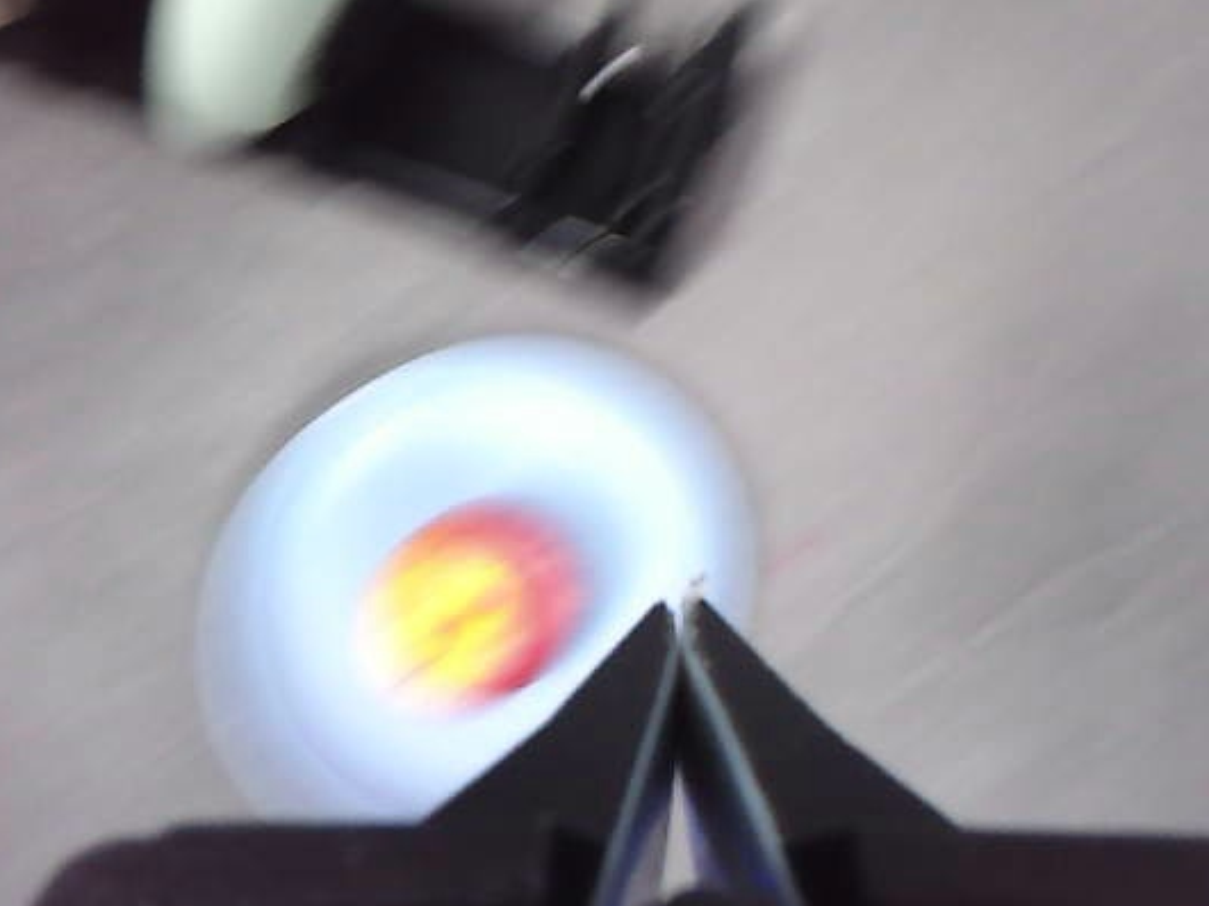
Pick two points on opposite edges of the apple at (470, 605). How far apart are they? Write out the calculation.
True span ≈ 6.9 cm
Edges: (429, 522), (513, 691)
Span in pixels = √((513 - 429)² + (691 - 522)²) = 189 px
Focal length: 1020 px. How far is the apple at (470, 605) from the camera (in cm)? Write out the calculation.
Distance from the camera = focal length × true span / span in pixels = 1020 × 6.9 / 189 = 37.2 cm
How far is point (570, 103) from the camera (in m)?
0.489
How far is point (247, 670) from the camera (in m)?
0.415
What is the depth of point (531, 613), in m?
0.371
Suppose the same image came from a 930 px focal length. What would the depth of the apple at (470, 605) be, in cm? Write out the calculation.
Distance from the camera = focal length × true span / span in pixels = 930 × 6.9 / 189 = 34.0 cm
